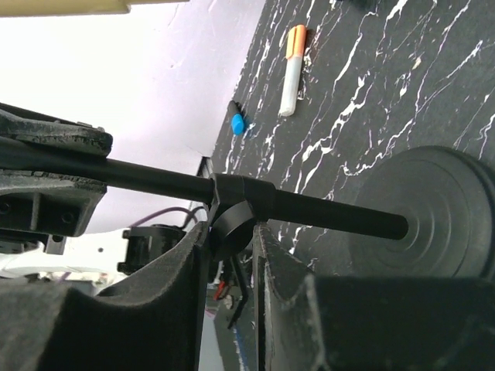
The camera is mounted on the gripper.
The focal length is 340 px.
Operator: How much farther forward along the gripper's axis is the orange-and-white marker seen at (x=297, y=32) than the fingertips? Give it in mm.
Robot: 341 mm.
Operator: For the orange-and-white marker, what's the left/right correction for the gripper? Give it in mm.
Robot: Right by 74 mm.
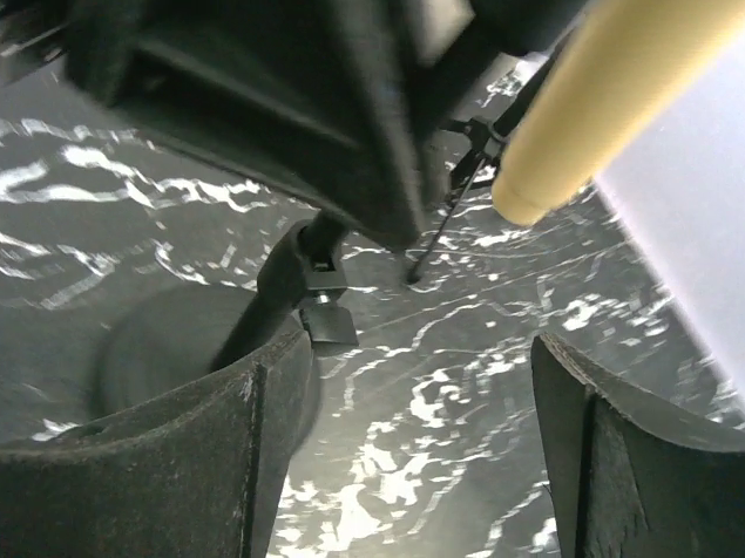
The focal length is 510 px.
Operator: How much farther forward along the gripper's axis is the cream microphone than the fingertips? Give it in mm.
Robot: 41 mm.
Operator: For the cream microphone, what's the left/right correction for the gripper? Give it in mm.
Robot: Right by 58 mm.
